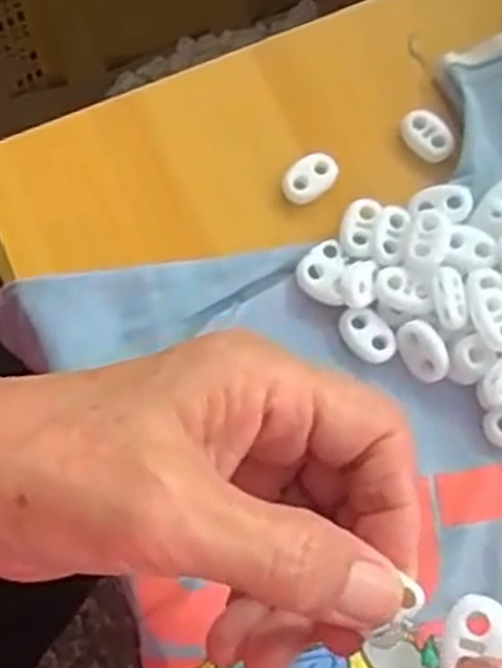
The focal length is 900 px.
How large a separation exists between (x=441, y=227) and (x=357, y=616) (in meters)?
0.16

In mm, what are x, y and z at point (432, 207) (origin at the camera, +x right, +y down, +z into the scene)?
(65, -46, 326)

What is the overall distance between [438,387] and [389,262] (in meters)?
0.05

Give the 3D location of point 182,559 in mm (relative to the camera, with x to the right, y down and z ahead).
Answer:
(-15, 50, 199)

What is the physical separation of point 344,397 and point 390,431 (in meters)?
0.01

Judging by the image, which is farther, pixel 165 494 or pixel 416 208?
pixel 416 208

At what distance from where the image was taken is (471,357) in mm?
317

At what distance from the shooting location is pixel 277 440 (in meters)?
0.23

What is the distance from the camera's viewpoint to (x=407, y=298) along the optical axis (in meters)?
0.32

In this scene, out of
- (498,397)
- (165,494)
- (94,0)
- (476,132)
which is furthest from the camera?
(94,0)

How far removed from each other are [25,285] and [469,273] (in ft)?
0.52

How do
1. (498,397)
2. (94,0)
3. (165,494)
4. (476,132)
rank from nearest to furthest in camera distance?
(165,494) < (498,397) < (476,132) < (94,0)

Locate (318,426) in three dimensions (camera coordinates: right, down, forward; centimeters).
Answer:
(1.7, 2.3, 22.8)

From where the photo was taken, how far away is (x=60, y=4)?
0.77 metres

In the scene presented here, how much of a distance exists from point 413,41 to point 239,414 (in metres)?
0.21

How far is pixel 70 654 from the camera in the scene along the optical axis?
796 millimetres

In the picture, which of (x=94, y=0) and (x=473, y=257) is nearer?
(x=473, y=257)

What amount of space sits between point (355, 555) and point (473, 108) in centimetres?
20.4

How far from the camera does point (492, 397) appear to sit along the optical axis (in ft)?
1.02

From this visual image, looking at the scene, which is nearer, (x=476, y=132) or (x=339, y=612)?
(x=339, y=612)

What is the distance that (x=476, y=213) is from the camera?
12.99 inches

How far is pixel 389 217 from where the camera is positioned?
0.33 meters

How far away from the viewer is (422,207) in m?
0.33
